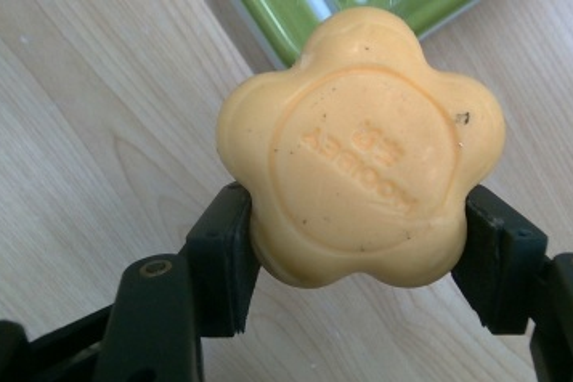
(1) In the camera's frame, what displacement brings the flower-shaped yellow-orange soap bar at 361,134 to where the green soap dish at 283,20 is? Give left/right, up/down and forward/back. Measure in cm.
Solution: 2.1 centimeters to the left, then 4.2 centimeters up, then 4.2 centimeters forward
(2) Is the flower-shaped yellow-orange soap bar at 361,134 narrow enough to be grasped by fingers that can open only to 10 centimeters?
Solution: yes
